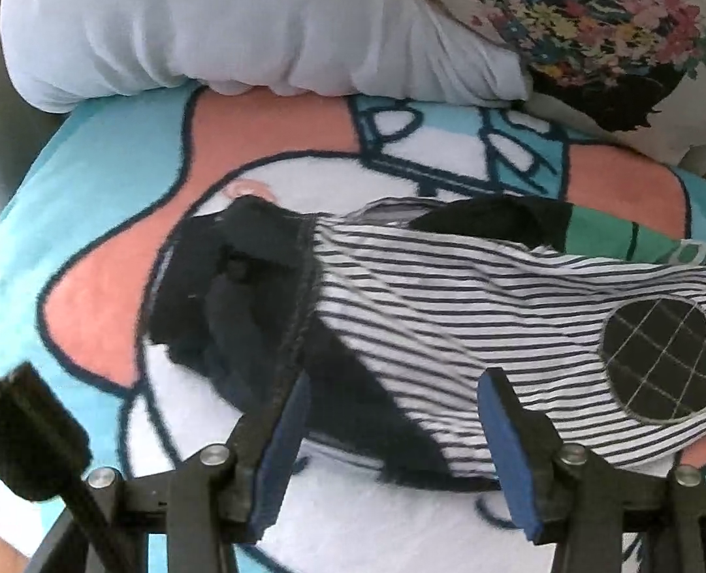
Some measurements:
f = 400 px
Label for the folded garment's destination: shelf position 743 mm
Prompt: what depth is the cartoon blanket at (x=71, y=199) at
Measure in centimeters. Round it.
Response: roughly 24 centimetres

Prompt: What distance is the folded striped pants at (x=502, y=329) from the camera at? Measure in centimeters. Round it.
Response: roughly 20 centimetres

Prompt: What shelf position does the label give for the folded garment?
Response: The label gives a shelf position of 743 mm.

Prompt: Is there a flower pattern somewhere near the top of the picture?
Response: Yes, there is a colourful flower pattern at the top right.

Prompt: Depth of the point at (x=338, y=471) from the viewer? Measure in centimeters. Round it.
Response: roughly 18 centimetres

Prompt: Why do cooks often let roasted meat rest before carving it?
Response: Resting helps the meat hold on to its juices when it is cut.

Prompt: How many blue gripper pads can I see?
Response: There are two blue gripper pads.

Prompt: Say the depth of the grey pillow at (x=202, y=3). Measure in centimeters. Round it.
Response: roughly 18 centimetres

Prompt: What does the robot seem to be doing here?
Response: It seems to be handling or folding a piece of clothing on a bed.

